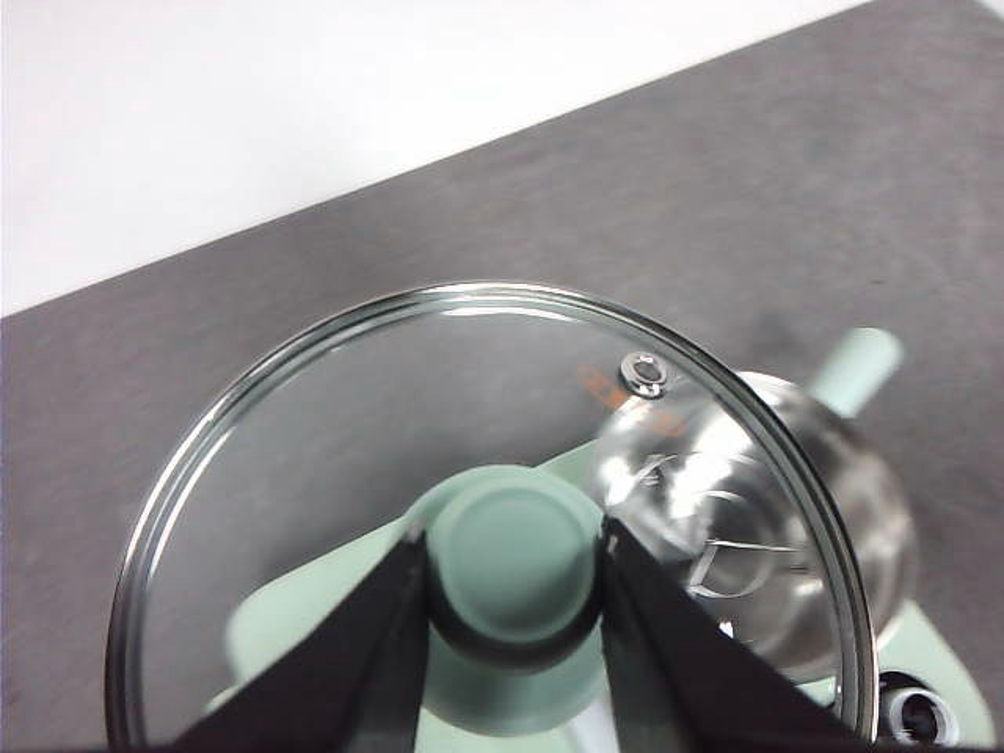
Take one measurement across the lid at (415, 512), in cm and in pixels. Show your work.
Physical size ≈ 15.1 cm
Edges: (143, 515), (833, 509)
Size in the image = √((833 - 143)² + (515 - 509)²) = 690 px
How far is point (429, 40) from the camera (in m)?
0.52
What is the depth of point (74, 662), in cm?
43.3
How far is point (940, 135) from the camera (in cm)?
67.4
